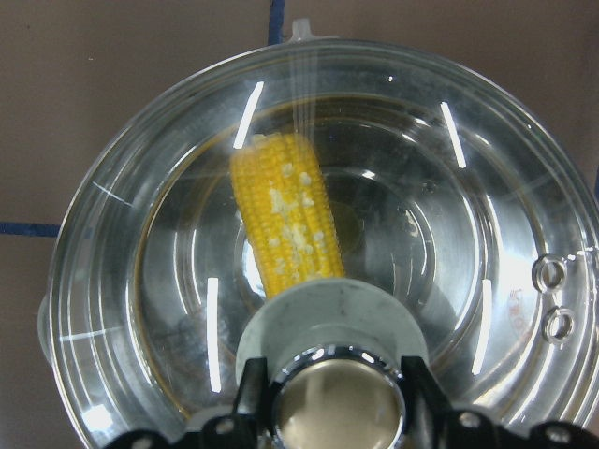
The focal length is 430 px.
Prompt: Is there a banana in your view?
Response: No, there is no banana in view.

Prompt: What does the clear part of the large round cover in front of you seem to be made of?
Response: Clear glass or plastic

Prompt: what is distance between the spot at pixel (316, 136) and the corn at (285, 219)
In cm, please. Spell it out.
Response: Five centimetres

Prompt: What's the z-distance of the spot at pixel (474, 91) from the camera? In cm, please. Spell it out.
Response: Eighteen centimetres

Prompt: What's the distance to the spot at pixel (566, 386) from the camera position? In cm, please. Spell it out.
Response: Twenty centimetres

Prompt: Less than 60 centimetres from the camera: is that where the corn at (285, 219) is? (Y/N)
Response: Y

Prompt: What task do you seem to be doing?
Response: Handling the lid of a pot

